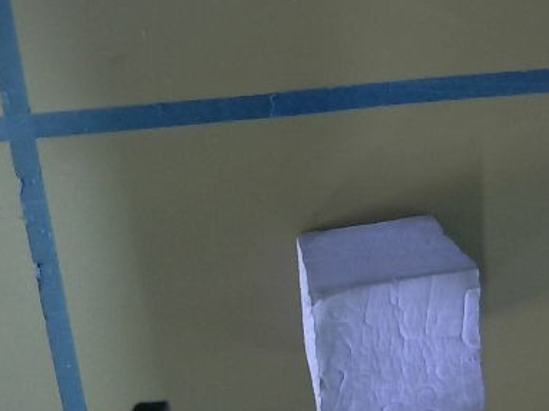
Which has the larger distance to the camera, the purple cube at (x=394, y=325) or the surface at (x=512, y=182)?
the surface at (x=512, y=182)
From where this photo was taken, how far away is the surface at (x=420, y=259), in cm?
approx. 24.0 cm
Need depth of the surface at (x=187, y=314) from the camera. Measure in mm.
approx. 291 mm
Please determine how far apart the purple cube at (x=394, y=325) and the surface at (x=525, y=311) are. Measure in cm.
approx. 9.9 cm
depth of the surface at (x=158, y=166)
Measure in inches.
approx. 10.6 in
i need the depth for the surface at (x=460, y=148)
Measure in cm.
approx. 27.1 cm
